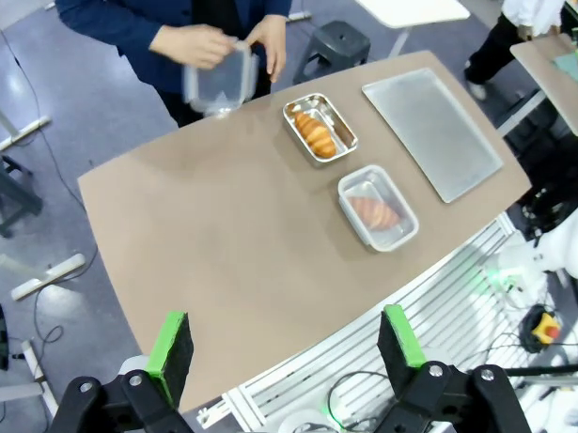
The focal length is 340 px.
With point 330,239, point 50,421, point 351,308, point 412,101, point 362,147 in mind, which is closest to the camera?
point 351,308

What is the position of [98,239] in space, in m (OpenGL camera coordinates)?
(-0.429, -0.051, -0.684)

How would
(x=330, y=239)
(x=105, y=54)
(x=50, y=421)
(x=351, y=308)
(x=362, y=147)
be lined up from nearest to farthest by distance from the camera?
(x=351, y=308) < (x=330, y=239) < (x=362, y=147) < (x=50, y=421) < (x=105, y=54)

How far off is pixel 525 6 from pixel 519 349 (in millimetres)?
1836

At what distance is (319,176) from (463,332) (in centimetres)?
61.7

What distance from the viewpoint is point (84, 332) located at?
138.8 centimetres

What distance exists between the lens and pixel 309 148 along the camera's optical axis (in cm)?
77.0

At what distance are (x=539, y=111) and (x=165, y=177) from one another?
2.588m

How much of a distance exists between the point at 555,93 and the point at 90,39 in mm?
3122

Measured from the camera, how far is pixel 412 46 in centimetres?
236.4

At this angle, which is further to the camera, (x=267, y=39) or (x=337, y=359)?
(x=337, y=359)

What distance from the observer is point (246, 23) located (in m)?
0.740

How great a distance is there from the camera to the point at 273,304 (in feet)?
2.266

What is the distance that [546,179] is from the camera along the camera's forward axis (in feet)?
5.982

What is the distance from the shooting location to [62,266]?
1.440 metres

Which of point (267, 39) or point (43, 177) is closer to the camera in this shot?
point (267, 39)

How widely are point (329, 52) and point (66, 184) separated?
5.316 feet

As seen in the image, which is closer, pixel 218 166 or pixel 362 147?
pixel 218 166

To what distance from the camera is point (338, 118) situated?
822 millimetres

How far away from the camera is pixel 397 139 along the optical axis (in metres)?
0.888

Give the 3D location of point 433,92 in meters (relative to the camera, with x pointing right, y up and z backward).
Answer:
(0.465, 0.400, -0.981)

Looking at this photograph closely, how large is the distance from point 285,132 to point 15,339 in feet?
5.681

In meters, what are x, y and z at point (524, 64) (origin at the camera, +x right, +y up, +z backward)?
(1.271, 0.826, -1.392)
